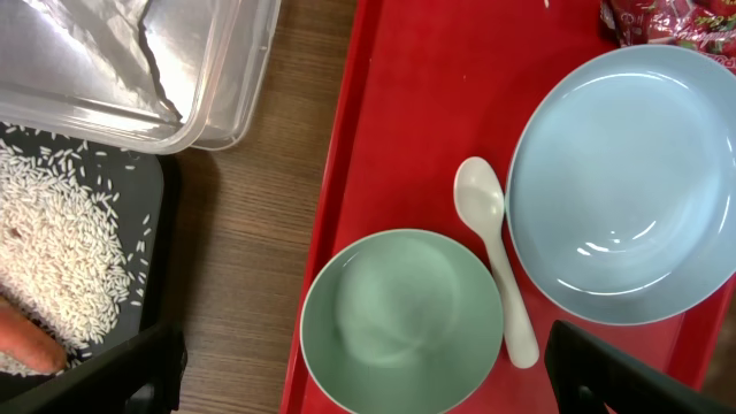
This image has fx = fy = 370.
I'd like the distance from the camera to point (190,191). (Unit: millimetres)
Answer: Approx. 245 millimetres
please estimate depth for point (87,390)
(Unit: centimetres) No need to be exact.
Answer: Approx. 6 centimetres
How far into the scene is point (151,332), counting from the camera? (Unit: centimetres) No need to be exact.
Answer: Approx. 8 centimetres
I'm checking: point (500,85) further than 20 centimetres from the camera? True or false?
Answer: True
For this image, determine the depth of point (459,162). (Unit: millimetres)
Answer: Approx. 253 millimetres
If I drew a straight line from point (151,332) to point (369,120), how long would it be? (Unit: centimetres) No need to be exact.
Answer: Approx. 19 centimetres
